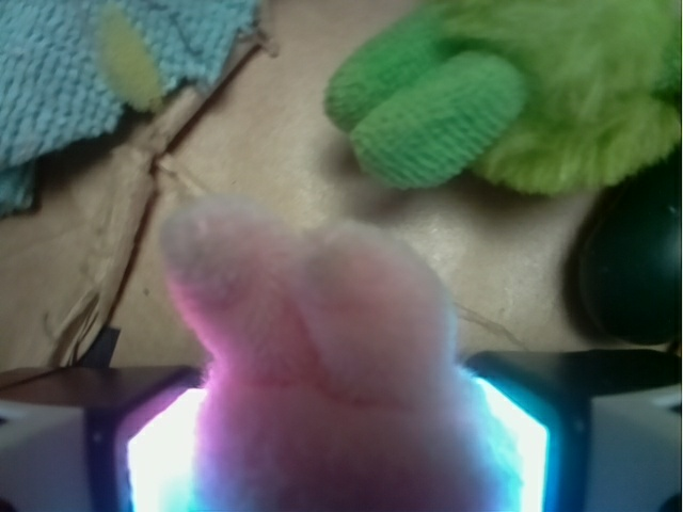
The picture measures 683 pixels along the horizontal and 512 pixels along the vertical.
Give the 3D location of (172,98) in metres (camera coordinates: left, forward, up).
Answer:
(0.028, 0.063, 0.030)

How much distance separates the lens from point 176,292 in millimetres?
62

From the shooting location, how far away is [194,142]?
66mm

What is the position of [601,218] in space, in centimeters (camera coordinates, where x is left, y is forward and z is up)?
(-5.1, 6.1, 0.8)

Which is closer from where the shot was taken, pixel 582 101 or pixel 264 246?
pixel 582 101

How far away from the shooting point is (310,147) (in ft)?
0.221

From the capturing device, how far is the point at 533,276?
2.59 inches

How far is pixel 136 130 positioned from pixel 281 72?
0.030 m

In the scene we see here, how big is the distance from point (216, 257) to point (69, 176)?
0.108 ft

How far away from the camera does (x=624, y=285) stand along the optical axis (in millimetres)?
53

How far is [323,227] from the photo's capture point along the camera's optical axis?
6.5 centimetres

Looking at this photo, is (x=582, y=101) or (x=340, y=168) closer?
(x=582, y=101)

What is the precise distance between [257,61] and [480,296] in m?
0.063

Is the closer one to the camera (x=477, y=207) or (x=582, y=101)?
(x=582, y=101)

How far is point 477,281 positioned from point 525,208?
0.018m

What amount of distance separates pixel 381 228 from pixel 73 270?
5.7cm

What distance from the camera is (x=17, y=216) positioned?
0.204 feet

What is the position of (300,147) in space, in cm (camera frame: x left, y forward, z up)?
(0.5, 6.7, 2.2)

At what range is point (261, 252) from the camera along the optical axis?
62 millimetres

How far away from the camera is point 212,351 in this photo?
0.201 feet
